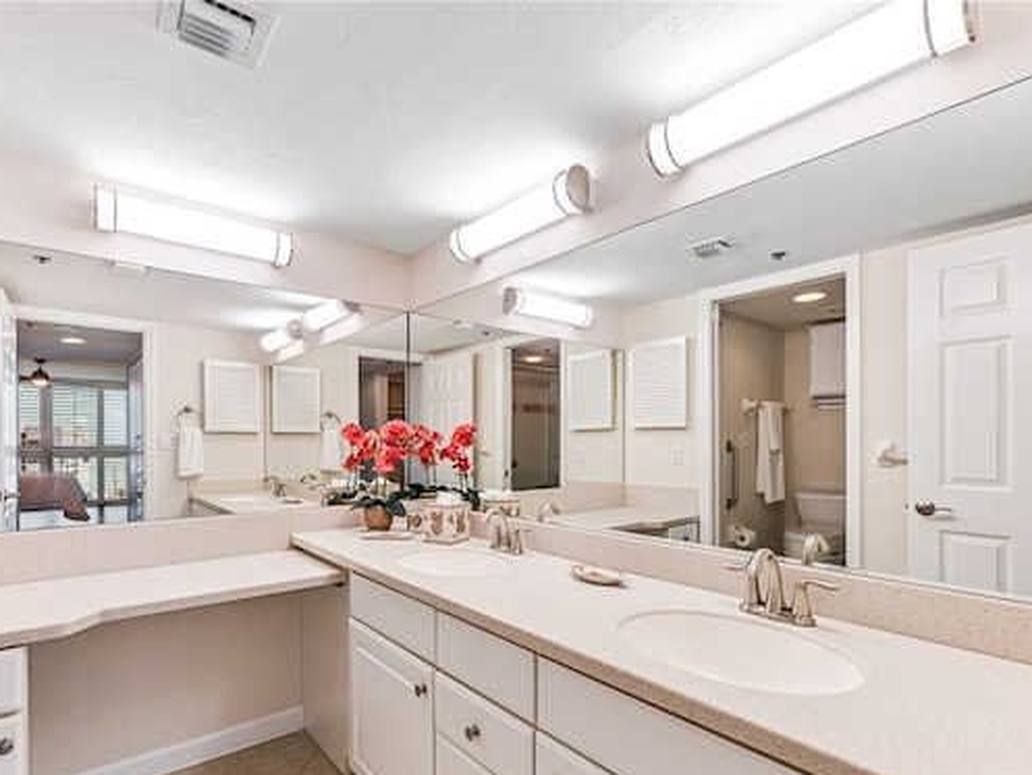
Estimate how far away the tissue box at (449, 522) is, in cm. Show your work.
Opposite edges: (421, 523), (470, 523)
Real span: about 19.7 cm
Span in the image = 470 - 421 = 49 px
Focal length: about 540 px
Depth = focal length * real span / span in the image = 540 * 19.7 / 49 = 217.1 cm
